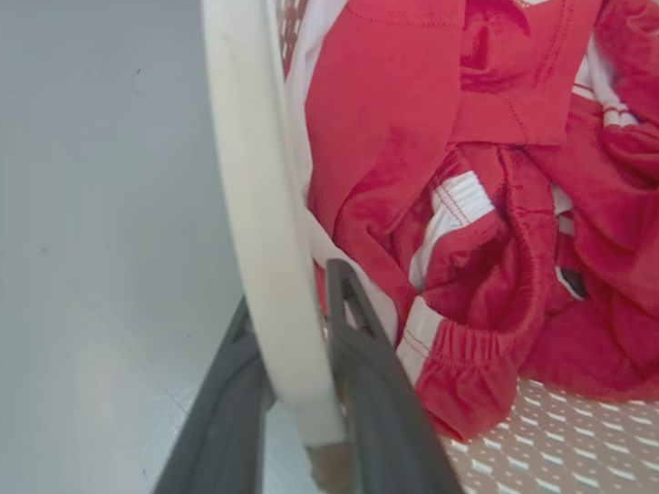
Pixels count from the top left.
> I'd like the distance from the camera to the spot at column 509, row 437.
16.6 centimeters
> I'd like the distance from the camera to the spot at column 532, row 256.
18.5 centimeters
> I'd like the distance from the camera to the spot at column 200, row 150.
20.4 centimeters
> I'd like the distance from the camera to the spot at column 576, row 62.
20.5 centimeters
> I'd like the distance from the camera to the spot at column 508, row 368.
18.0 centimeters
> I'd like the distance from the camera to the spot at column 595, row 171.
20.2 centimeters
